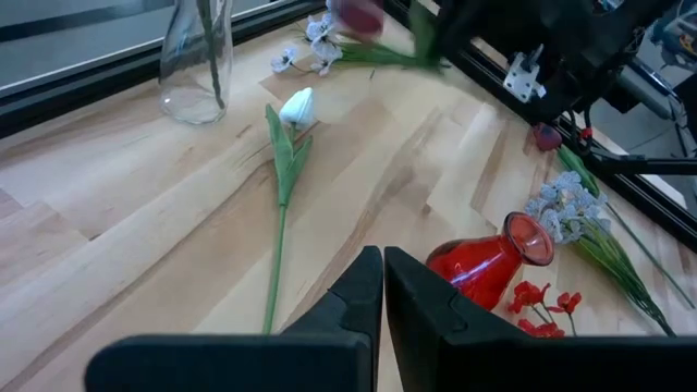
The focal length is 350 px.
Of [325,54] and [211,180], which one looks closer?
[211,180]

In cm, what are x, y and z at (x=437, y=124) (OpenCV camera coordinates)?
(11.4, -10.0, 47.1)

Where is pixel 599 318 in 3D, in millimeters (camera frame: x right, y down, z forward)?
(280, 135, 394)

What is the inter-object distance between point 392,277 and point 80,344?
8.05 inches

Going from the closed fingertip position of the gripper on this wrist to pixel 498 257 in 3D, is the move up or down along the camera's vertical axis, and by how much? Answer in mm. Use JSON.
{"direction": "down", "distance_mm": 25}

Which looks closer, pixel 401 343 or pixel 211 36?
pixel 401 343

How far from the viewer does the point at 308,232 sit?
29.7cm

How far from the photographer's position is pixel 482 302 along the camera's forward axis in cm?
28.4

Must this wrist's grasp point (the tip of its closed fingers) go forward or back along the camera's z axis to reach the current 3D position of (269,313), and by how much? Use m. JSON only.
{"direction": "forward", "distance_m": 0.138}

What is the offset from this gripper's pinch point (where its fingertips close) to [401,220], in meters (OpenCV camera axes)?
(0.039, 0.002, 0.240)

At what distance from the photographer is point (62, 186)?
9.30 inches

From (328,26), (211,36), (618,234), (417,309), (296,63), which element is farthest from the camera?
(618,234)

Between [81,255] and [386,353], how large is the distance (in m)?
0.218

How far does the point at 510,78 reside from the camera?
1.996 ft

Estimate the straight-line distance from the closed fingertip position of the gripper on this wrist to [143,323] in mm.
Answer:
181

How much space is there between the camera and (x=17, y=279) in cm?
20.0

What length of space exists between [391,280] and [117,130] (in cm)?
28.0

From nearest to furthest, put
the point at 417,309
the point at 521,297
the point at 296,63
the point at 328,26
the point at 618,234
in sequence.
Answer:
the point at 417,309
the point at 521,297
the point at 328,26
the point at 296,63
the point at 618,234

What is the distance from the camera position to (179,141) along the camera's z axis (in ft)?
0.963

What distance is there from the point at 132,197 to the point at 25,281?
0.076 metres

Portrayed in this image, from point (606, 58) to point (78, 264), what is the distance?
24.67 inches

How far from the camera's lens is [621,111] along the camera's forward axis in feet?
2.711

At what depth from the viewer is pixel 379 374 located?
257mm

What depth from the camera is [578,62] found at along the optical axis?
509 mm

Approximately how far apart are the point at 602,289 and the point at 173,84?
1.693ft

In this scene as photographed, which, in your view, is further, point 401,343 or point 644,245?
point 644,245

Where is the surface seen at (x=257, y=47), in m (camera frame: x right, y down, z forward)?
(-0.108, -0.175, 0.403)
